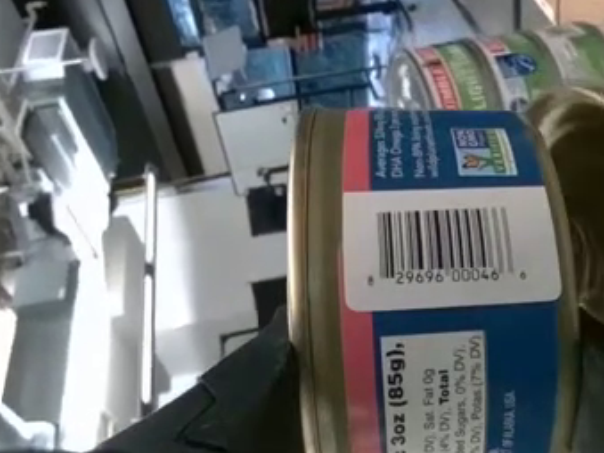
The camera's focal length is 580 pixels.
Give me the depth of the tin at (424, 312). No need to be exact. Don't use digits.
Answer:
eight centimetres
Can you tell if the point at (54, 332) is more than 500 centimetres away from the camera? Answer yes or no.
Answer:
no
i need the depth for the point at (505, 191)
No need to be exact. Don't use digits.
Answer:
nine centimetres
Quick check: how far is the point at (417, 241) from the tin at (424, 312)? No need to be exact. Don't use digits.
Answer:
one centimetre
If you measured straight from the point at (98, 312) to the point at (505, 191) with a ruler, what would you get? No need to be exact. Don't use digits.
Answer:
four hundred thirty-four centimetres
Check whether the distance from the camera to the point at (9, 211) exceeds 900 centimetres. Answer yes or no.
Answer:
no
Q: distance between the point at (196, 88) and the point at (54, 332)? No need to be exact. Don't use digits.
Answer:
two hundred twenty-six centimetres
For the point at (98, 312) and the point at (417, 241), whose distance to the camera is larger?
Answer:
the point at (98, 312)
